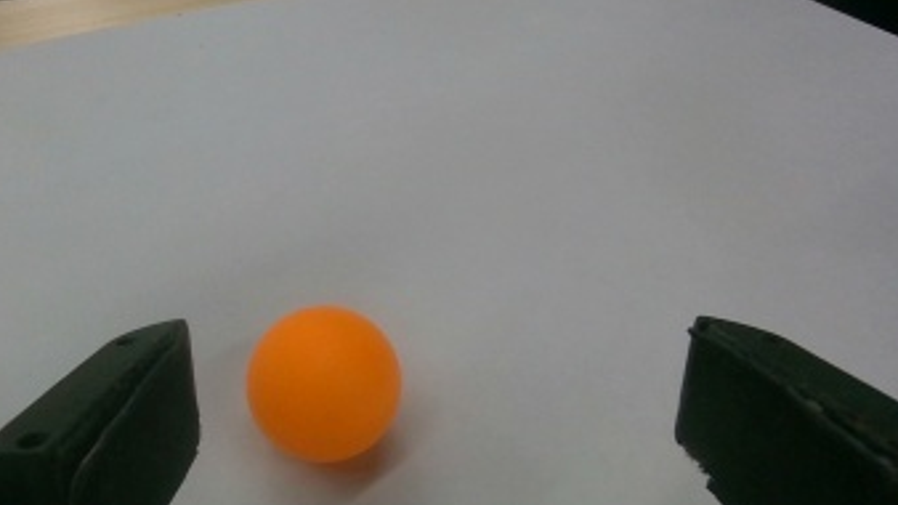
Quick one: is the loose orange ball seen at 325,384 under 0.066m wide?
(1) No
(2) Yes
(2) Yes
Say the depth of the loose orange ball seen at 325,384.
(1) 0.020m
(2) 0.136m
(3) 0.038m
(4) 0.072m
(2) 0.136m
